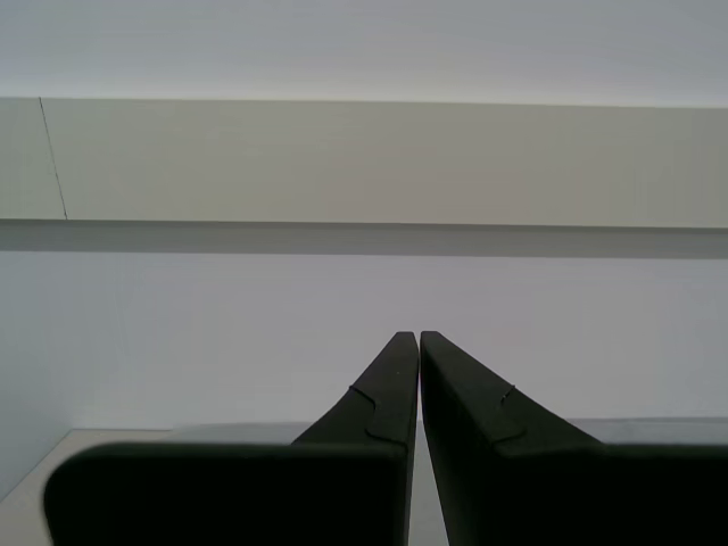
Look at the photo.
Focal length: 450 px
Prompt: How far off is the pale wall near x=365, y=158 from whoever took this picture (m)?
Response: 0.40 m or so.

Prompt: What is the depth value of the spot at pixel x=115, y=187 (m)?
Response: It's about 0.40 m away.

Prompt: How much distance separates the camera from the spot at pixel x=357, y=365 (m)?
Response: I'd say 0.51 m.

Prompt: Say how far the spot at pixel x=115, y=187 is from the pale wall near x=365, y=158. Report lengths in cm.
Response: The distance is about 23 cm.

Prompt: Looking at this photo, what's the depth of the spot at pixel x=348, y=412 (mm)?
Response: Roughly 64 mm.

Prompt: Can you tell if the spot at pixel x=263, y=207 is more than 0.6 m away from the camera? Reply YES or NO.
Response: NO

